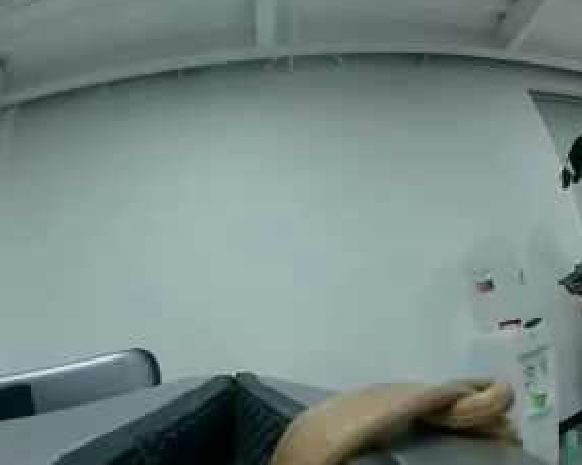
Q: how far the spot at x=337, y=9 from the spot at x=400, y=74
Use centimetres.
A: 69 cm.
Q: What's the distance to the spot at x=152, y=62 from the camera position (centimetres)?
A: 182 cm.
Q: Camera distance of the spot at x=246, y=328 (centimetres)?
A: 162 cm.
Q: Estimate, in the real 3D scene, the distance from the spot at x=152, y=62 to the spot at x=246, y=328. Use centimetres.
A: 184 cm.
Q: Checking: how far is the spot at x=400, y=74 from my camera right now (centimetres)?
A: 224 cm.
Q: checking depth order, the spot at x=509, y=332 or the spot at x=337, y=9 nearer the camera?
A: The spot at x=509, y=332.
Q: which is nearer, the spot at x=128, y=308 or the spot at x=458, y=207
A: The spot at x=128, y=308.
